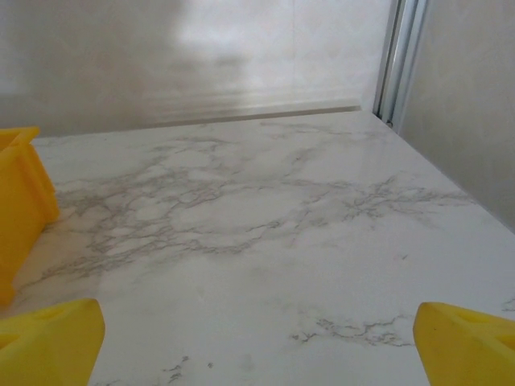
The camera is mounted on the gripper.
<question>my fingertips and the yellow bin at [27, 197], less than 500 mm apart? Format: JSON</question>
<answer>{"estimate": true}</answer>
